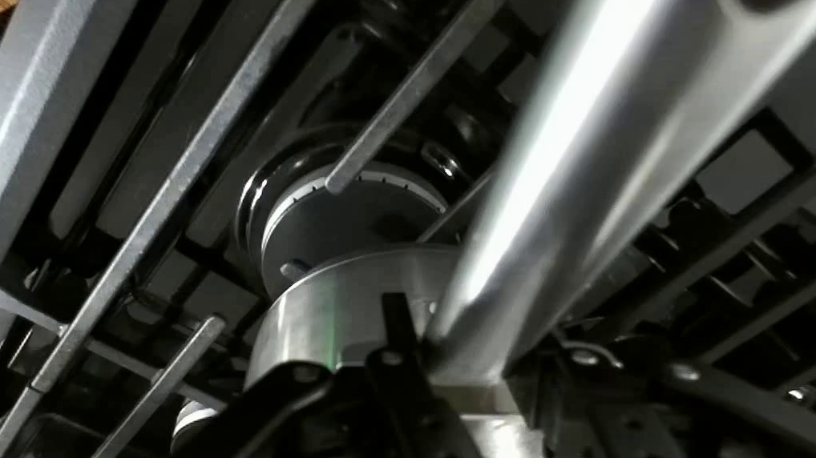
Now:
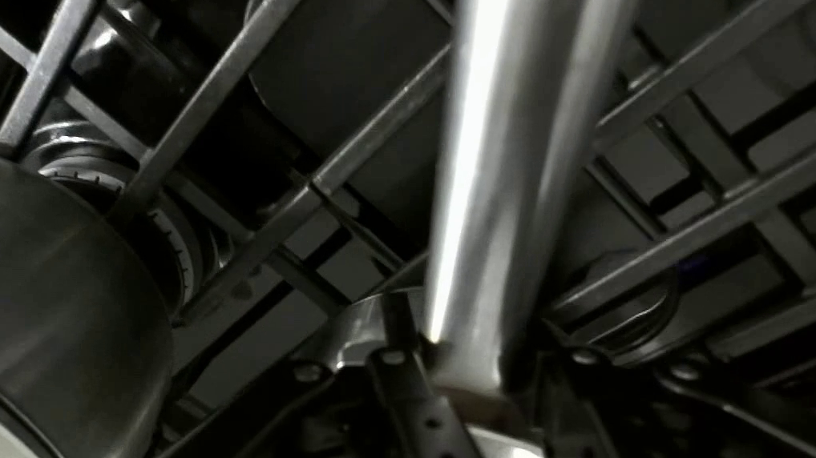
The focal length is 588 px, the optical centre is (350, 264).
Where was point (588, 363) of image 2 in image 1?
on the gripper
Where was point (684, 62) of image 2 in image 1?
out of view
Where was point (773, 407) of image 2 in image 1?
on the gripper
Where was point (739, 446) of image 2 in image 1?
on the gripper
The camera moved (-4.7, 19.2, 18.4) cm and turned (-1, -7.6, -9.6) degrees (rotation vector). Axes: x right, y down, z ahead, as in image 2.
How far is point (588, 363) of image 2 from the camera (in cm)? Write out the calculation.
Match in image 1: it moves with the camera, so can't triangulate
Depth by eye ≈ 12.9 cm
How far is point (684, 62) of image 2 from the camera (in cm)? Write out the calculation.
Match in image 1: out of view, so can't triangulate
Depth by eye ≈ 16.9 cm
